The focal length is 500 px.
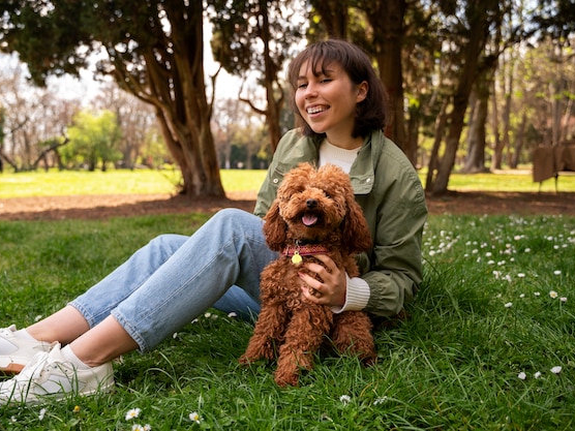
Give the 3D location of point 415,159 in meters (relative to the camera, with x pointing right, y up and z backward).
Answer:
(3.98, 1.74, -15.87)

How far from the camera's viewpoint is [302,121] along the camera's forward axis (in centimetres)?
307

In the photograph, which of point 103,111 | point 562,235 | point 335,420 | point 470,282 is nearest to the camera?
point 335,420

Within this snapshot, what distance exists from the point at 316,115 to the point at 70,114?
50.6 m

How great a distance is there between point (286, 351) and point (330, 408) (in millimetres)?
349

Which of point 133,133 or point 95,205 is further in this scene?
point 133,133

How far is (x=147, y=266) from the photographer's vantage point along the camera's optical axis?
272 centimetres

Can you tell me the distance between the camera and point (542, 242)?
4.93 meters

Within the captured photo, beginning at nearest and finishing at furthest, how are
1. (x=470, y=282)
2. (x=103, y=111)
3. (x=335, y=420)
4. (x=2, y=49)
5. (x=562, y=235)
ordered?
(x=335, y=420) → (x=470, y=282) → (x=562, y=235) → (x=2, y=49) → (x=103, y=111)

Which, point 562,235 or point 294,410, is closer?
point 294,410

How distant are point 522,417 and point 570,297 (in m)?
1.58

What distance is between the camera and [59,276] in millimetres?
4544

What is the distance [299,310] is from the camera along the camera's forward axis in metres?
2.28

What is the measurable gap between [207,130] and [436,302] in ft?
29.4

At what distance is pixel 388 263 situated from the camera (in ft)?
8.51

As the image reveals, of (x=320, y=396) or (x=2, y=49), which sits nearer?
(x=320, y=396)

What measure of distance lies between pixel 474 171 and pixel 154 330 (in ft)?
90.3

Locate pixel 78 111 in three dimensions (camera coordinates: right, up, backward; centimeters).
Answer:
(-1952, 974, -4659)

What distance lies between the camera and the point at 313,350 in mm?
2277

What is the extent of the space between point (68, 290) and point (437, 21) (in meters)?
11.1

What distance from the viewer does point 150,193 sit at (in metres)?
14.3

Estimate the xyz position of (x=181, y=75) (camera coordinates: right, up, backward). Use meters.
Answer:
(-2.26, 2.98, -10.71)

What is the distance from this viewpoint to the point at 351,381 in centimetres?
212
